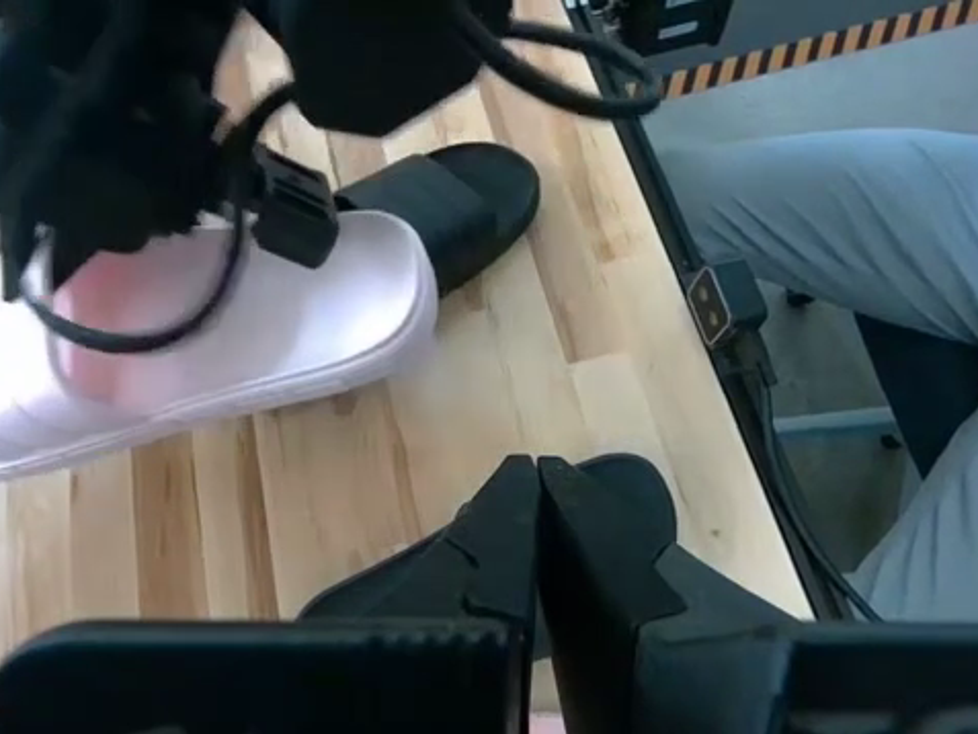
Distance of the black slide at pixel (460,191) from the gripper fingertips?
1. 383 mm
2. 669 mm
1
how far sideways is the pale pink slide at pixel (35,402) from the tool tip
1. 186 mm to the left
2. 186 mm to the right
1
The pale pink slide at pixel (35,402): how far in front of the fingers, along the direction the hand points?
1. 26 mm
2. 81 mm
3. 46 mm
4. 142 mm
4
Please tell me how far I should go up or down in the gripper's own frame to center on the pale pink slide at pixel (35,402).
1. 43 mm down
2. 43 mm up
1
